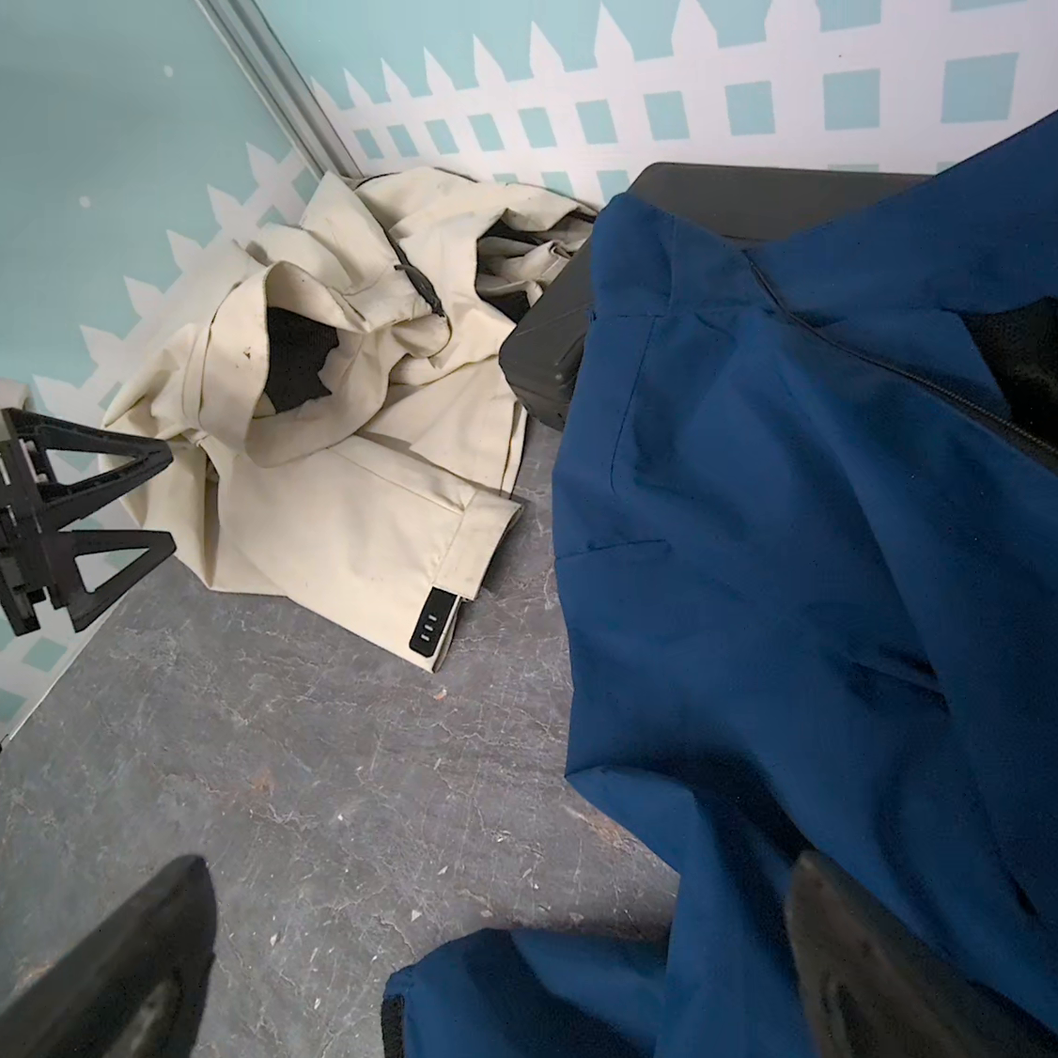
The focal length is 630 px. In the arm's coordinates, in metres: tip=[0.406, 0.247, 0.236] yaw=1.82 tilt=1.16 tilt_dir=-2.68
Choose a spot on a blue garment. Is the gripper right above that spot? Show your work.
Blue garment: at (809, 616)
Going straight down, the gripper lands at: (698, 988)
Gap right in the picture: about 0.059 m
Gap up in the picture: about 0.099 m
Picture right, in the arm's axes = (cos(yaw), sin(yaw)) = (cos(1.82), sin(1.82)) = (-0.247, 0.969)
Picture up, in the arm's axes = (-sin(yaw), cos(yaw)) = (-0.969, -0.247)
Move = gap right * picture right + gap up * picture up = 0.059 * (-0.247, 0.969) + 0.099 * (-0.969, -0.247) = (-0.111, 0.033) m
New position = tip + move = (0.406, 0.247) + (-0.111, 0.033) = (0.295, 0.280) m
Length of the move = sqrt((-0.111)^2 + 0.033^2) = 0.116 m
Lined up (within 0.02 m)? 0.116 >= 0.02, so no
